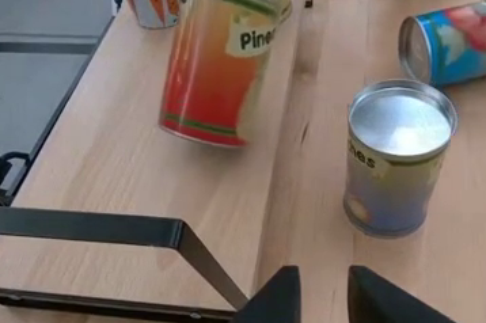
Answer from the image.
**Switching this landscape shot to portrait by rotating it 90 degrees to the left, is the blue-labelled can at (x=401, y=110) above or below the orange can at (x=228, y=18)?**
above

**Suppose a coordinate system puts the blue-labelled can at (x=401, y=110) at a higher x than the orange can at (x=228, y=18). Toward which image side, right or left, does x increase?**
right

